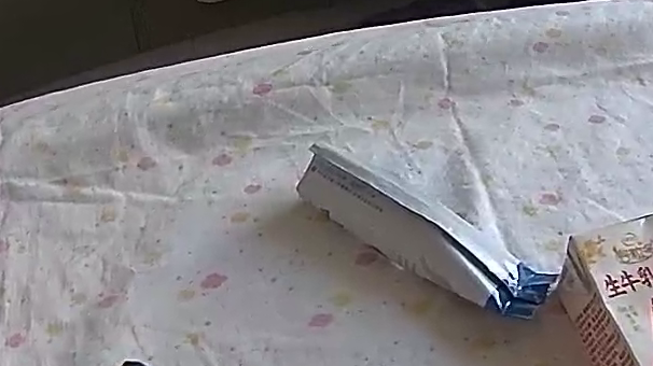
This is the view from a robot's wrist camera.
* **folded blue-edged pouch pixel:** (415, 231)
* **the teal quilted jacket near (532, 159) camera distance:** No teal quilted jacket visible.
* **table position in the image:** (102, 215)
